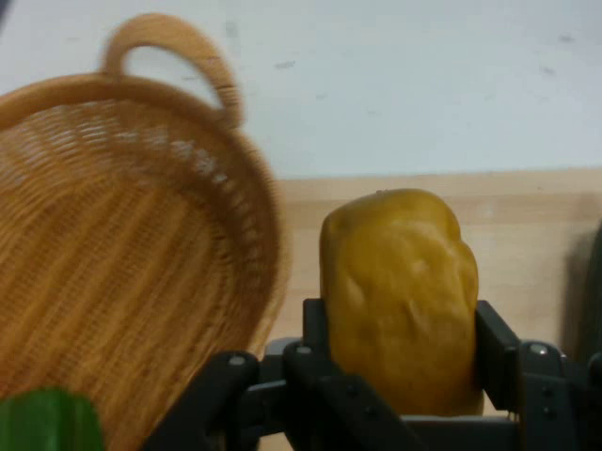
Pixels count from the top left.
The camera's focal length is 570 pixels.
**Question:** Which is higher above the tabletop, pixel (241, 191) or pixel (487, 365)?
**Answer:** pixel (487, 365)

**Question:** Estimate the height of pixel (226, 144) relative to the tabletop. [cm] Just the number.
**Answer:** 6.9

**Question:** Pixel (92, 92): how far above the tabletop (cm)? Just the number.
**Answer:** 7.0

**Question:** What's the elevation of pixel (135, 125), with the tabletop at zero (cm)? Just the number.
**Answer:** 4.3

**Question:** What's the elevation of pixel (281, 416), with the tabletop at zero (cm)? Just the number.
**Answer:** 26.0

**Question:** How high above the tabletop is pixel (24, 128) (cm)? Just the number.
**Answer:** 5.6

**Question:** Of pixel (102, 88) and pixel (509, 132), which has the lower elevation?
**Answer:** pixel (509, 132)

